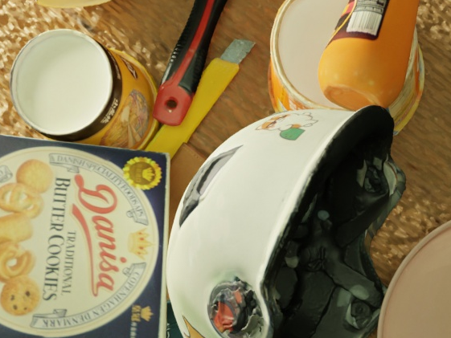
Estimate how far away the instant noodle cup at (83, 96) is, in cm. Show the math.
Endpoints: (9, 86), (156, 87)
Real size ≈ 13.6 cm
Apparent size = √((156 - 9)² + (87 - 86)²) = 147 px
Focal length ≈ 740 px
Distance = focal length × real size / apparent size = 740 × 13.6 / 147 = 68.5 cm
